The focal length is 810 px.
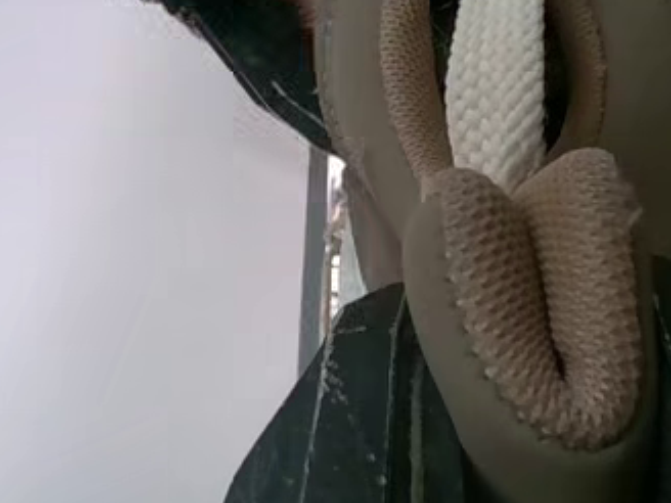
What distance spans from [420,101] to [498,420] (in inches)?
1.52

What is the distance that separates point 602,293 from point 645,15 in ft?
0.135

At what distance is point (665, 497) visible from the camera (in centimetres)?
6.1

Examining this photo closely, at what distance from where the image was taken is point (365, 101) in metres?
0.093

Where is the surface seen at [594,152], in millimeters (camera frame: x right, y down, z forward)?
(24, -9, 72)

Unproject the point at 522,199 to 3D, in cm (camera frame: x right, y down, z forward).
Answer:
(1.7, -0.5, 7.3)

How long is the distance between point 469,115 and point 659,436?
3.8 cm

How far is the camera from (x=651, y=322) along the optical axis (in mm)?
65

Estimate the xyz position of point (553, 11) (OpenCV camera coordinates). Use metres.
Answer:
(0.025, -0.027, 0.089)

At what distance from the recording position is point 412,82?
87 mm

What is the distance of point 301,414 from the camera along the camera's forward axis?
0.066 m

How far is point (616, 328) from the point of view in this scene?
2.48 inches

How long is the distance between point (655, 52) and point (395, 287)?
1.63 inches

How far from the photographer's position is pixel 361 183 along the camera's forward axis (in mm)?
101

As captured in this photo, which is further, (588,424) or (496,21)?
(496,21)

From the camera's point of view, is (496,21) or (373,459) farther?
(496,21)

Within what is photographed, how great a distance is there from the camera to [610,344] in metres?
0.063

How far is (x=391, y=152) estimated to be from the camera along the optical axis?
0.297 feet

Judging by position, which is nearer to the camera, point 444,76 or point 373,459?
point 373,459
